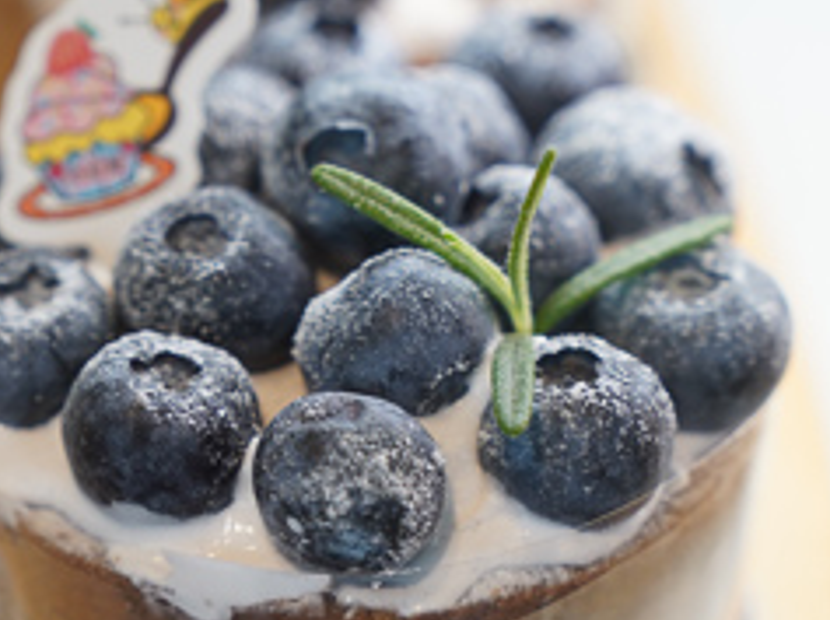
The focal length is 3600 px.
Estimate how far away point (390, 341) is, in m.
0.291
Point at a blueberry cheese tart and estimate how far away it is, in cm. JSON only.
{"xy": [358, 457], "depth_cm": 28.3}
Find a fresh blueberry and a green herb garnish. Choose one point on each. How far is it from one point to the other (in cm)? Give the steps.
Fresh blueberry: pixel (702, 334), depth ≈ 30.0 cm
Green herb garnish: pixel (516, 271), depth ≈ 29.0 cm
Gap across the image ≈ 1.6 cm
Depth gap = 30.0 − 29.0 = 1.0 cm
Total distance = √(gap across the image² + depth gap²) = √(1.6² + 1.0²) = 1.9 cm
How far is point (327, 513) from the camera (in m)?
0.284
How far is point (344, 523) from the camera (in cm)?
28.4
